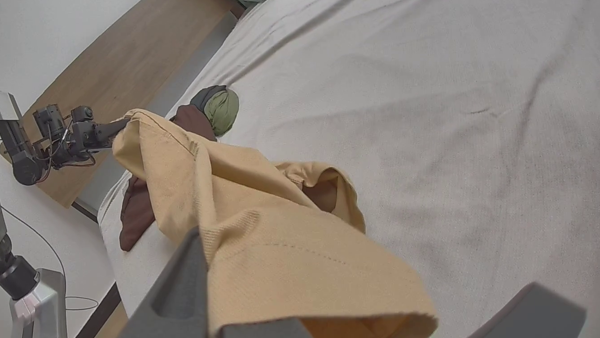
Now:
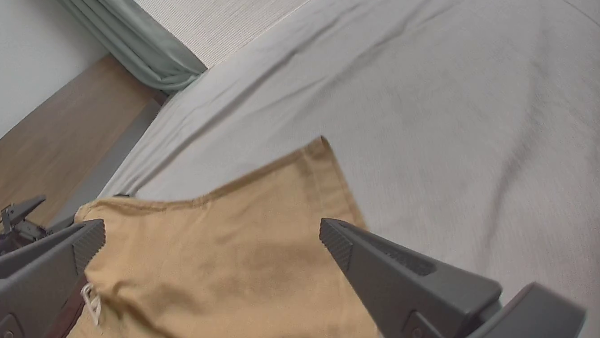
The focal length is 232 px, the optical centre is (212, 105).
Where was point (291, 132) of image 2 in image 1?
[390, 32]
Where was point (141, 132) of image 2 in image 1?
[220, 40]
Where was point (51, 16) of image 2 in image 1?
out of view
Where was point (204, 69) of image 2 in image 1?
out of view
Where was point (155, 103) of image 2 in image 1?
[232, 14]
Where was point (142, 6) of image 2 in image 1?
out of view
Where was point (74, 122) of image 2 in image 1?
[160, 27]
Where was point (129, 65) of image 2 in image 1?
out of view
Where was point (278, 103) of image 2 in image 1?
[376, 11]
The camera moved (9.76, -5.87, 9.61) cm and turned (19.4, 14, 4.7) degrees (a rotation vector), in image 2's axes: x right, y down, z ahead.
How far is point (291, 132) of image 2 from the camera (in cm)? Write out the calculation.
Match in image 1: (390, 32)
Lens distortion: too large to triangulate
Estimated depth ≈ 33.3 cm
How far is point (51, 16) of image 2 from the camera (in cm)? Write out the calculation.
Match in image 1: out of view, so can't triangulate
Estimated depth ≈ 120.7 cm
